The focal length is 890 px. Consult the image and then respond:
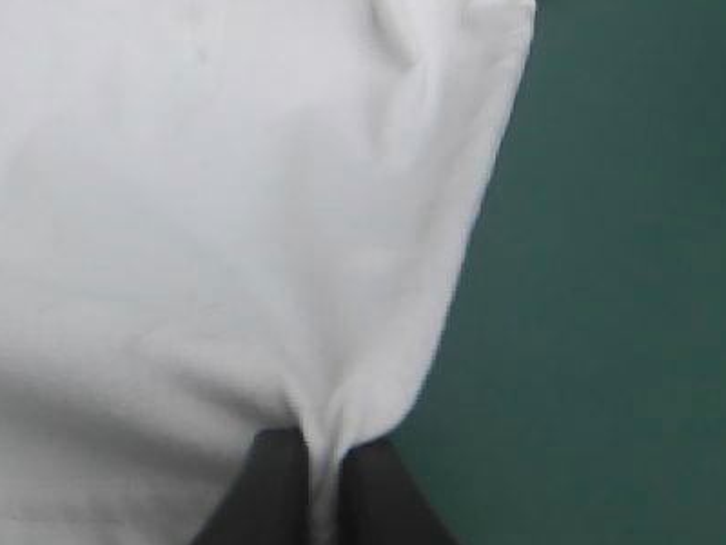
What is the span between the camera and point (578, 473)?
1.210 feet

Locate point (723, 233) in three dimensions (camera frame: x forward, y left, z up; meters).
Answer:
(0.383, -0.149, 0.016)

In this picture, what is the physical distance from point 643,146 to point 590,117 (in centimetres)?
2.5

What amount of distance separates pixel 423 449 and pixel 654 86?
0.182 meters

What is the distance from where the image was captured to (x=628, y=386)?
0.373m

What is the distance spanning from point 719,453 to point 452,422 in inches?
4.19

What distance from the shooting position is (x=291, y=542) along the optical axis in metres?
0.093

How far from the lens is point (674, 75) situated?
39.1 centimetres

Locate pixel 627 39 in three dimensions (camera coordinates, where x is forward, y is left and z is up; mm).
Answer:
(392, -113, 100)

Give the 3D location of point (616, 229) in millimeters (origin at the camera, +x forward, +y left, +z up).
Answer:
(381, -105, 18)

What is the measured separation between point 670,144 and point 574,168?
41mm

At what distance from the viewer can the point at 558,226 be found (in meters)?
0.381

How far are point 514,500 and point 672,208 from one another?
0.452 feet

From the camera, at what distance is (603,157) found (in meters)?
0.385

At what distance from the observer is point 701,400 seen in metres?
0.374

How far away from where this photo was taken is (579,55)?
390mm

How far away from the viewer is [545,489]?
36.7 centimetres
